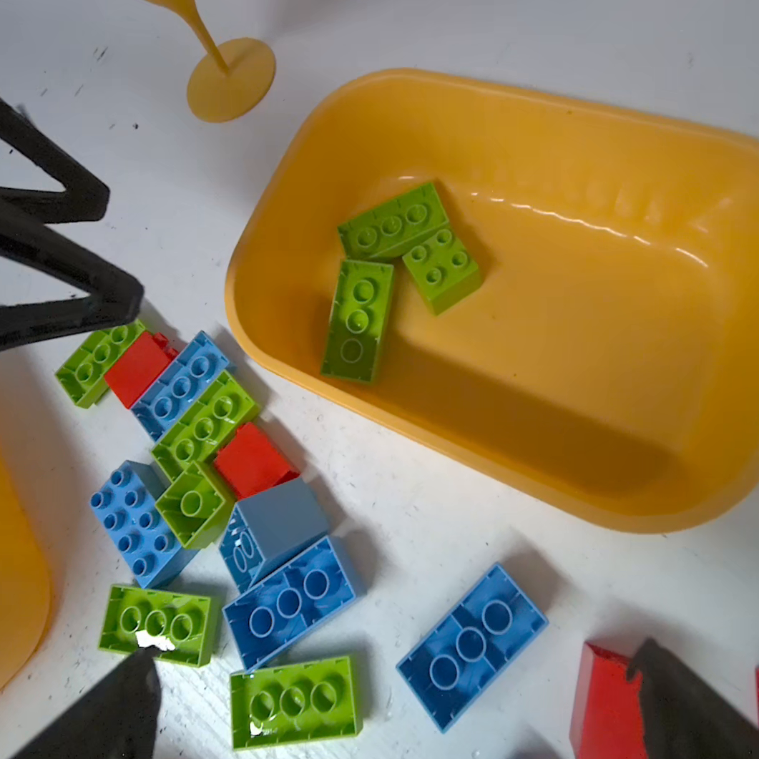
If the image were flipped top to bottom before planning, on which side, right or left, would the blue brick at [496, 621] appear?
Right.
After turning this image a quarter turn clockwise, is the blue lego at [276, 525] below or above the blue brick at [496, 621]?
Above.
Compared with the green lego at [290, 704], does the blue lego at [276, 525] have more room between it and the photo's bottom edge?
Yes.
